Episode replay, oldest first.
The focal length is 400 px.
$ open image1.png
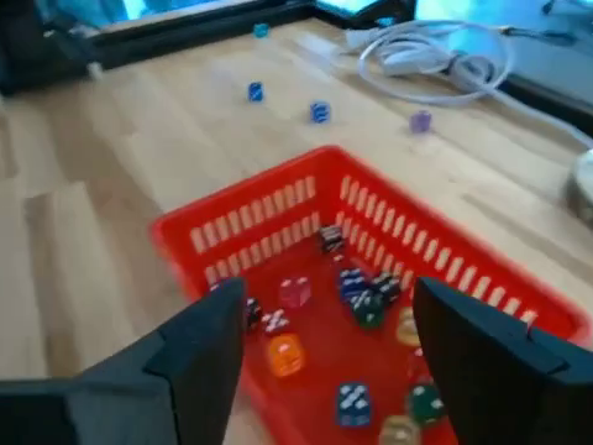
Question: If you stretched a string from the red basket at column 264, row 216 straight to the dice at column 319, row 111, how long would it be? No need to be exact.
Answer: 173 mm

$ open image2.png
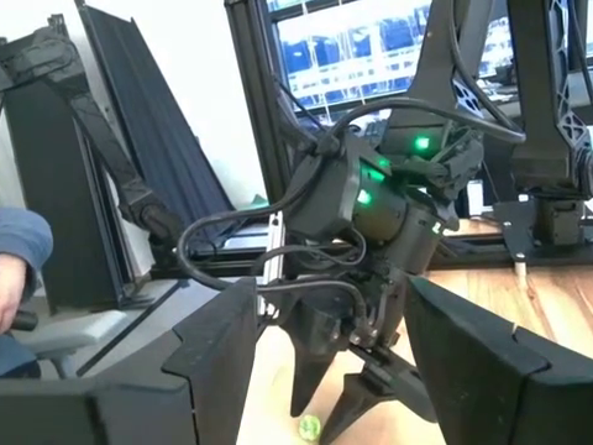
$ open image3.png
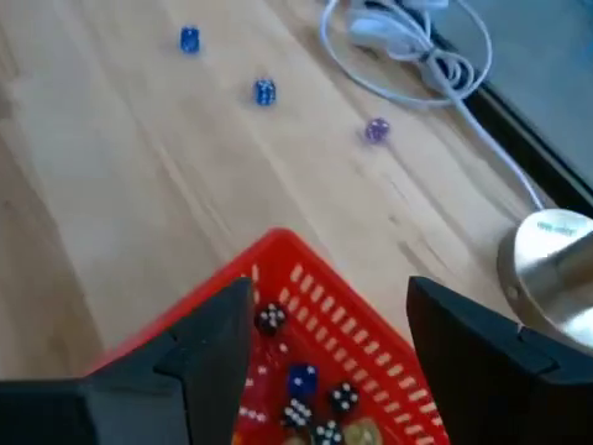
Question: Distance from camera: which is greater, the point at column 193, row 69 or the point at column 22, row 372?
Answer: The point at column 193, row 69

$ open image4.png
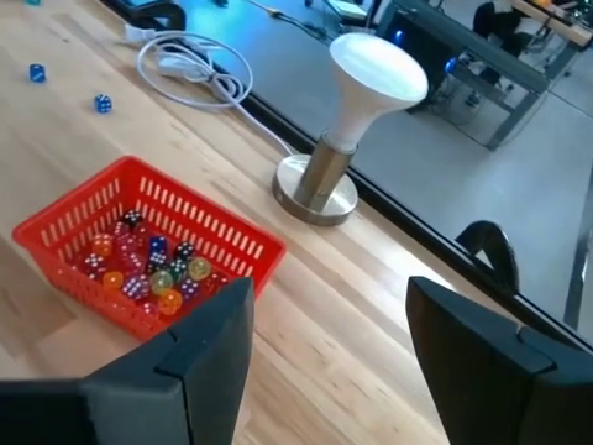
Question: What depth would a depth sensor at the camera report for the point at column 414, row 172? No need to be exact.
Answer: 2212 mm

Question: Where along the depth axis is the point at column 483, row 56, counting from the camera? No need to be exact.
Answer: 2710 mm

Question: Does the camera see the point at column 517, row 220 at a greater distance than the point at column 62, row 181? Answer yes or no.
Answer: Yes

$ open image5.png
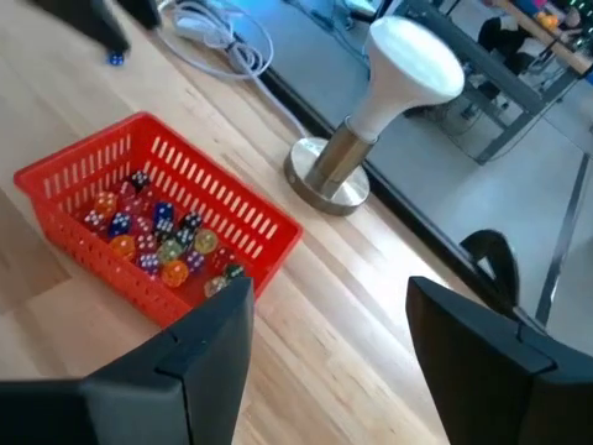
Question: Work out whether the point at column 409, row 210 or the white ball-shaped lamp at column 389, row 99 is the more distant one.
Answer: The point at column 409, row 210

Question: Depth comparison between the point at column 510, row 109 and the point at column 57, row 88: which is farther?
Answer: The point at column 510, row 109

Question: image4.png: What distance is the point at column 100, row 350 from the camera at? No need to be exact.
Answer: 273 mm

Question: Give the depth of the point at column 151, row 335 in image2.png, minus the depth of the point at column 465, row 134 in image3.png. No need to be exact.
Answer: 1809 mm

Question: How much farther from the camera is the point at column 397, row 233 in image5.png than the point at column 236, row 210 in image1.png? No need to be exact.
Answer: 244 mm

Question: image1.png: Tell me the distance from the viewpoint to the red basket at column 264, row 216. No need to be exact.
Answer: 223 mm

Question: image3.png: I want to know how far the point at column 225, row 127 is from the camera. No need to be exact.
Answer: 283 mm

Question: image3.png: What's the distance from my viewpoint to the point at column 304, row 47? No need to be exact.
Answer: 344 mm

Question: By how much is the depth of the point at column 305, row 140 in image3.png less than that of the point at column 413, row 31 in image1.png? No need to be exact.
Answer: 155 mm

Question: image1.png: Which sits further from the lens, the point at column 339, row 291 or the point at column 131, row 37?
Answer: The point at column 131, row 37

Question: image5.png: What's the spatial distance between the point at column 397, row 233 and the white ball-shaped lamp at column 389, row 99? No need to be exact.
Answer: 164 mm

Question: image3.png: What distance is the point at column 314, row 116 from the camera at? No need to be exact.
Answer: 304 mm

